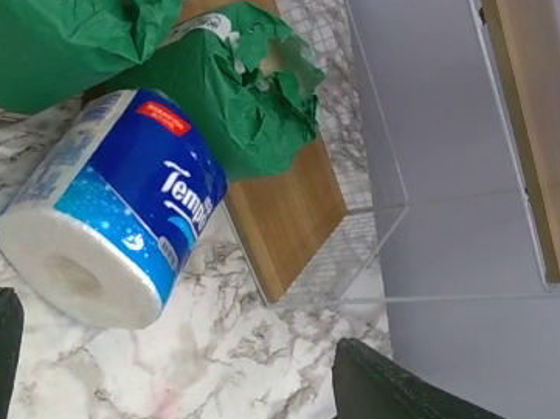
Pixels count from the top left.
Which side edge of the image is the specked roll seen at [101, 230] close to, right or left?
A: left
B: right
A
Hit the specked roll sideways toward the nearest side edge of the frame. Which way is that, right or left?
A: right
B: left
B
